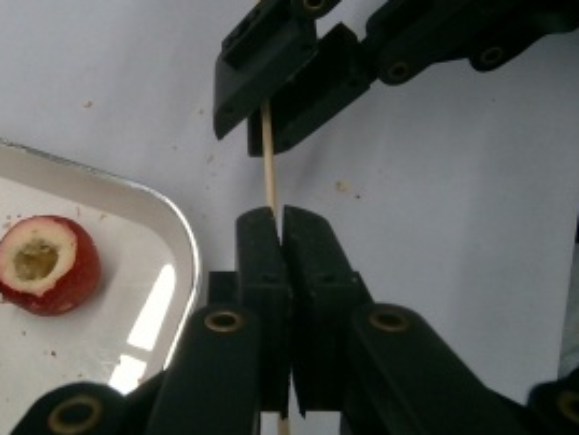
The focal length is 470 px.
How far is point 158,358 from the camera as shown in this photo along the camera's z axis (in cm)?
14.3

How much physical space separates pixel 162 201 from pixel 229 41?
0.170ft

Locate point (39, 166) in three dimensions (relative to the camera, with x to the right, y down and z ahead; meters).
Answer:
(-0.085, -0.017, 0.149)

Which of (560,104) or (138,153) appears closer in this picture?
(138,153)

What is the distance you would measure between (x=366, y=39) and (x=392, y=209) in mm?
64

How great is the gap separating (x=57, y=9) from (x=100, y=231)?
10.7cm

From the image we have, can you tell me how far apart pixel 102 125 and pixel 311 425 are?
0.13 metres

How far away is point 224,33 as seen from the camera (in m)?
0.19

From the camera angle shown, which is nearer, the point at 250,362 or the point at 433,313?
the point at 250,362

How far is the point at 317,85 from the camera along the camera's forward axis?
132 millimetres

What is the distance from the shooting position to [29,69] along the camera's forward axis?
0.18 m

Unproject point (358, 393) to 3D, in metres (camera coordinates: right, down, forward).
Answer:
(0.010, 0.026, 0.070)

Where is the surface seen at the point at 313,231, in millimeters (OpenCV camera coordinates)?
(4, 3, 88)

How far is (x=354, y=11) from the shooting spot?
20.1 cm

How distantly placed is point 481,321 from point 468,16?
3.74 inches

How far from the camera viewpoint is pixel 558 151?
185 mm

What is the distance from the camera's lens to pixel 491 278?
0.17 meters

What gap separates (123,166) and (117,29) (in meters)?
0.07

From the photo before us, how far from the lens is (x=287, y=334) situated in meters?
0.07

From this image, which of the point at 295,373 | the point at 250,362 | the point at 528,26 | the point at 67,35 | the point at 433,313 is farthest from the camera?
the point at 67,35

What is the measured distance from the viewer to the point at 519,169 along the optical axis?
0.18 metres

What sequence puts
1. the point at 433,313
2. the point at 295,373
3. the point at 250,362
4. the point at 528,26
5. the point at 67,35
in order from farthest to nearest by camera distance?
the point at 67,35 → the point at 433,313 → the point at 528,26 → the point at 295,373 → the point at 250,362

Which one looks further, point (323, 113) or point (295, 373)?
point (323, 113)
